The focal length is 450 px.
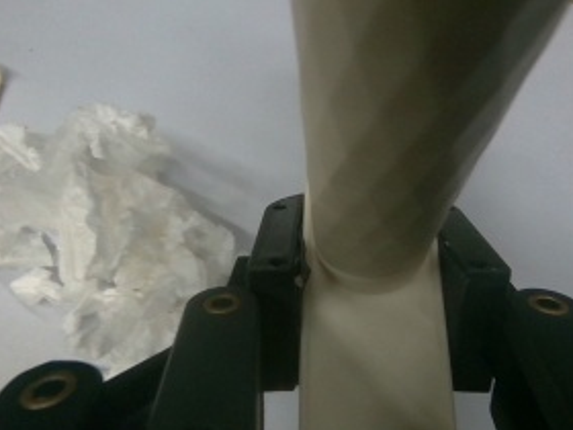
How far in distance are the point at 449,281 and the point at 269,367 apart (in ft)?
0.119

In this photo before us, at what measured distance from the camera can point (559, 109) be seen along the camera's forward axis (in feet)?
0.652

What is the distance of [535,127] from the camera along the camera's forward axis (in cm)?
19.5

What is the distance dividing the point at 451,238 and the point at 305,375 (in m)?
0.037

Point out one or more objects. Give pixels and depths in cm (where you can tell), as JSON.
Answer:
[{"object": "brush handle", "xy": [404, 119]}, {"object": "paper", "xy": [84, 220], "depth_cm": 13.1}]

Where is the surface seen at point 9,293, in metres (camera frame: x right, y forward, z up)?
(-0.109, 0.183, -0.031)

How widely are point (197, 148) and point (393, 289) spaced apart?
14.6 cm

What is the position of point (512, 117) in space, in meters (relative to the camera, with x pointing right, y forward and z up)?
(0.105, 0.199, 0.045)

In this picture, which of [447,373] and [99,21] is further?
[99,21]

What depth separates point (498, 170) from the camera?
187mm

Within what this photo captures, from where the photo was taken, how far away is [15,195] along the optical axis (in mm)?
149

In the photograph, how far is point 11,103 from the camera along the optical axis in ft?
0.749

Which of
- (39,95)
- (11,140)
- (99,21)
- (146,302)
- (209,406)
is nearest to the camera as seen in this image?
(209,406)

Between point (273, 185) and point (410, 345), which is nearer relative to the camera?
point (410, 345)

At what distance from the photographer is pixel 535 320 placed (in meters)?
0.065

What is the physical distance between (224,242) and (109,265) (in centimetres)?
4.2

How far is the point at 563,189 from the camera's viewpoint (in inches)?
7.11

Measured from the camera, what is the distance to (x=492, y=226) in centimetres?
17.6
